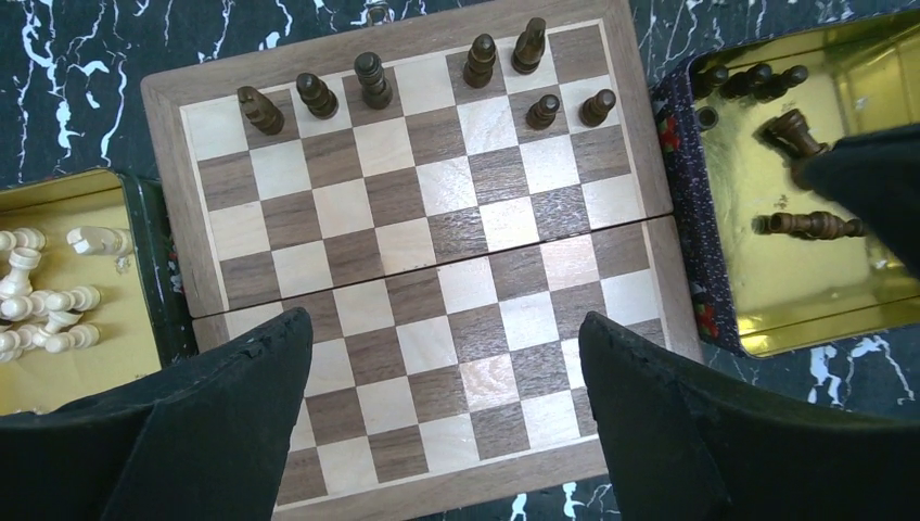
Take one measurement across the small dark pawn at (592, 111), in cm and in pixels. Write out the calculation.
True size ~ 2.4 cm
Edge pixels: (582, 122), (612, 92)
Size in the image = sqrt((612 - 582)**2 + (122 - 92)**2) = 42 px
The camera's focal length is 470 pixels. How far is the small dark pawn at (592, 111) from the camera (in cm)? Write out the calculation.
Distance = focal length * true size / size in the image = 470 * 2.4 / 42 = 26.9 cm
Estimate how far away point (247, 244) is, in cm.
27.0
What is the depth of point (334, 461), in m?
0.274
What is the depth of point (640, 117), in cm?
27.4
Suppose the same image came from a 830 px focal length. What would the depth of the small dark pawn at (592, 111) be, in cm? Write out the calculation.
Distance = focal length * true size / size in the image = 830 * 2.4 / 42 = 47.4 cm
